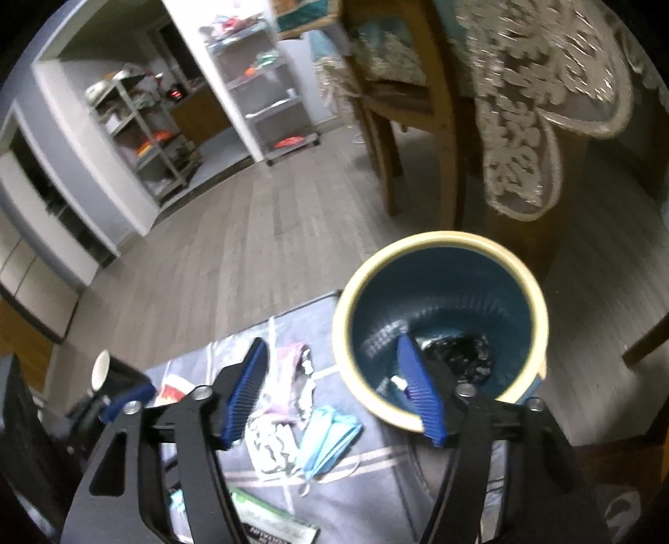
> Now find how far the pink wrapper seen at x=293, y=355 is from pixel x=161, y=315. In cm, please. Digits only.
91.0
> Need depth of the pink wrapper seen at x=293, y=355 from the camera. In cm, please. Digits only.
31.4
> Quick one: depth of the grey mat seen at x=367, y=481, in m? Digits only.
0.211
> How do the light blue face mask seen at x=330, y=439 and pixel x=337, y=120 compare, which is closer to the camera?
light blue face mask seen at x=330, y=439
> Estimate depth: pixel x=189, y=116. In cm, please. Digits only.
246.6
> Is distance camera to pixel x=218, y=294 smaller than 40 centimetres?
No.
